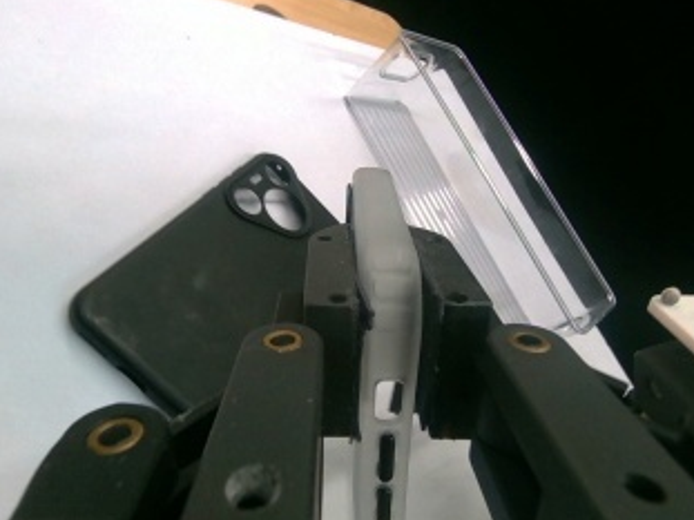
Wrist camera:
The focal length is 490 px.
For this image, is pixel (471, 326) less than 3.4 cm away from the camera?
no
I'd like the distance from the camera to pixel (193, 112).
~29.1 cm
Give the range difference of pixel (467, 68) relative to pixel (251, 242).
~17.9 cm
